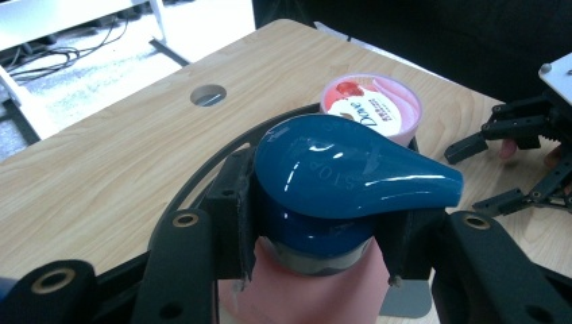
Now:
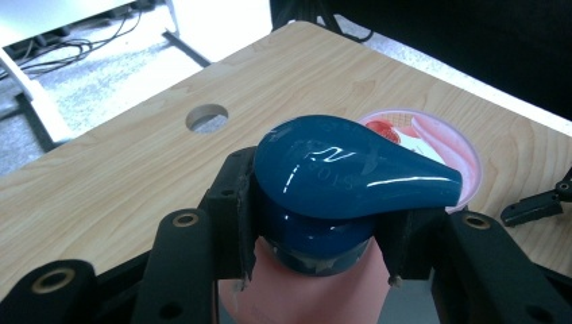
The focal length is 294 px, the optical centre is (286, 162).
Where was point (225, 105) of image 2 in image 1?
[224, 85]
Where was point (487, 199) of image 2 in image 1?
[436, 146]
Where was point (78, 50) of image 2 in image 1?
[65, 58]
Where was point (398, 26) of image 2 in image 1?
[373, 31]
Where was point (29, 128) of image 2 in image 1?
[18, 133]
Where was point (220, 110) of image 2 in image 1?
[219, 88]
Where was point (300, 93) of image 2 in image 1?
[286, 75]
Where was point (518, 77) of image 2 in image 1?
[480, 74]
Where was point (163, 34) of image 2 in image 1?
[150, 42]
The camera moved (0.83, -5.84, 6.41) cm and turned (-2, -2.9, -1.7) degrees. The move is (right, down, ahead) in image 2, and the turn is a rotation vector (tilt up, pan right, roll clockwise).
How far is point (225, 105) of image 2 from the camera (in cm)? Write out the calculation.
Same point in image 1: (224, 85)
Lens distortion: small
Without the rotation = (224, 85) rotated by (2, 2.9, 1.7) degrees = (241, 73)
Parallax in y = 73 − 105 = -32 px
Pixels from centre = 73 − 162 = -89 px
Depth = (focal length × move down − pixels from centre × move ahead) / parallax = (294 × (-5.84) − (-89) × 6.41) / (-32) = (-1716.96 − (-570.49)) / (-32) = -1146.47 / (-32) = 35.8 cm
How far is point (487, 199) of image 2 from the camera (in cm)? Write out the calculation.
Same point in image 1: (436, 146)
Lens distortion: small
Without the rotation = (436, 146) rotated by (2, 2.9, 1.7) degrees = (456, 140)
Parallax in y = 140 − 199 = -59 px
Pixels from centre = 140 − 162 = -22 px
Depth = (focal length × move down − pixels from centre × move ahead) / parallax = (294 × (-5.84) − (-22) × 6.41) / (-59) = (-1716.96 − (-141.02)) / (-59) = -1575.94 / (-59) = 26.7 cm
